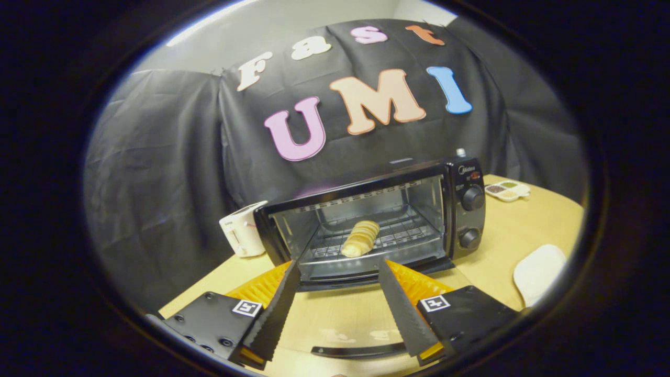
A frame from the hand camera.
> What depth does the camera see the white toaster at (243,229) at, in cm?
44 centimetres
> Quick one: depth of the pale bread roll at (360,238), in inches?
10 inches
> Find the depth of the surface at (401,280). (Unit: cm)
10 centimetres
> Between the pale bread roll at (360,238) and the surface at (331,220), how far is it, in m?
0.20 metres
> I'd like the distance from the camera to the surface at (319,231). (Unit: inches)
16 inches
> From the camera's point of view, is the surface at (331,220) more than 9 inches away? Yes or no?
yes
